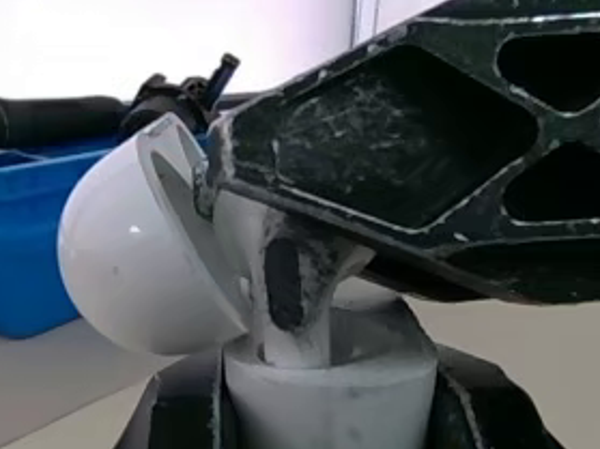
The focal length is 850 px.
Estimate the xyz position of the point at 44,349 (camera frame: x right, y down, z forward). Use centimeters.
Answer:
(-12.3, 6.0, 39.7)

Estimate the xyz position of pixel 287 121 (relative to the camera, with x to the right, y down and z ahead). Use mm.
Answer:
(-1, -8, 66)

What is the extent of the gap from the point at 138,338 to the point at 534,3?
4.2 centimetres

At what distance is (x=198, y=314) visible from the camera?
71 mm

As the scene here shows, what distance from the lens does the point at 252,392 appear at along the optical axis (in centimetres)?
7.2

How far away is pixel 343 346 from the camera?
0.249ft

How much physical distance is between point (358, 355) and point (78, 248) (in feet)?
0.085

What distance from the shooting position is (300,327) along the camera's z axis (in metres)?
0.072

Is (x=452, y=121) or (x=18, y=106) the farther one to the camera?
(x=18, y=106)

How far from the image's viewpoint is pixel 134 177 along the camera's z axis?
0.227 feet

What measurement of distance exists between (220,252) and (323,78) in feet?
0.059

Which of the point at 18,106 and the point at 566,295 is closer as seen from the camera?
the point at 566,295

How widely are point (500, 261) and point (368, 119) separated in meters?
0.015

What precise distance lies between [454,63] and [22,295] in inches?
14.37

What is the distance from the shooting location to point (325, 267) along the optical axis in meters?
0.071

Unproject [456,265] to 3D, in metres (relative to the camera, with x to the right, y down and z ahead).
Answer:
(0.012, 0.003, 0.066)

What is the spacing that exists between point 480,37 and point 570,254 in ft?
0.058

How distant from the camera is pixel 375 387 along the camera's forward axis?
70 millimetres

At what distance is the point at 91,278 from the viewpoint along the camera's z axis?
0.070m

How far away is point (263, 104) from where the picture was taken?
67 millimetres
